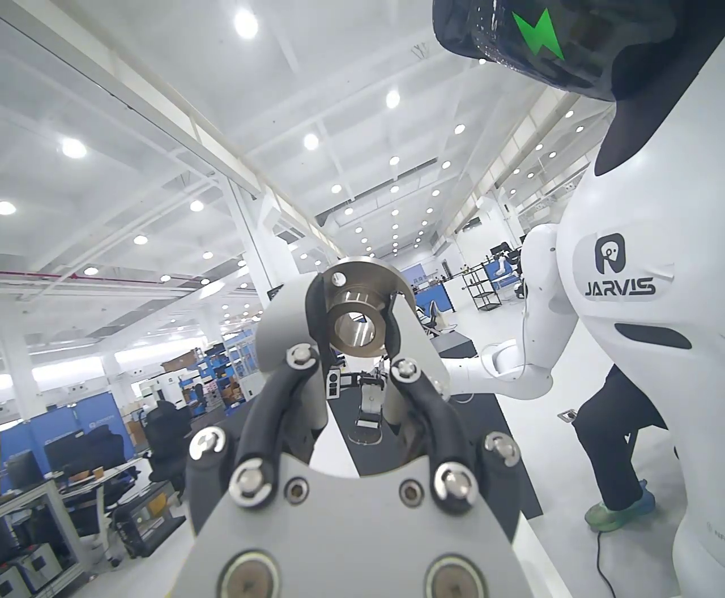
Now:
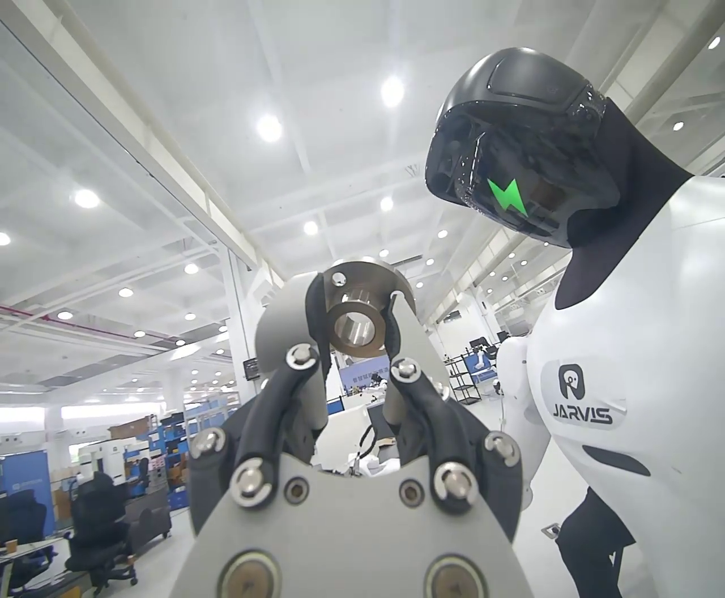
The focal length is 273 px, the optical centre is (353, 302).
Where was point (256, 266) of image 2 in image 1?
[260, 193]
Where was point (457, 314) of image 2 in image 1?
[478, 220]
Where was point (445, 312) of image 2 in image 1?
[464, 220]
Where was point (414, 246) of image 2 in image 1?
[428, 147]
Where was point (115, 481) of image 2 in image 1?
[178, 406]
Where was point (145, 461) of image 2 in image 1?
[199, 386]
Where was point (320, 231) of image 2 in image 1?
[321, 144]
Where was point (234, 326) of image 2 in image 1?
[251, 259]
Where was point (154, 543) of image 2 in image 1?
hidden
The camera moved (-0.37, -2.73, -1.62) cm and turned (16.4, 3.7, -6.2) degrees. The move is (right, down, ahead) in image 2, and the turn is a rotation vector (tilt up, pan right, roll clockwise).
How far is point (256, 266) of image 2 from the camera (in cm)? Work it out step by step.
Match in image 1: (260, 193)
Lens distortion: small
With the camera's turn undone = (260, 193) rotated by (-16.4, -3.7, 6.2) degrees = (255, 265)
Parallax in x = 255 - 256 = -1 px, too small to triangulate
Depth ≈ 612.9 cm
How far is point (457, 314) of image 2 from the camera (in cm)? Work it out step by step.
Match in image 1: (478, 220)
Lens distortion: small
With the camera's turn undone = (478, 220) rotated by (-16.4, -3.7, 6.2) degrees = (457, 313)
Parallax in y = 313 - 314 = -1 px, too small to triangulate
Depth ≈ 831.3 cm
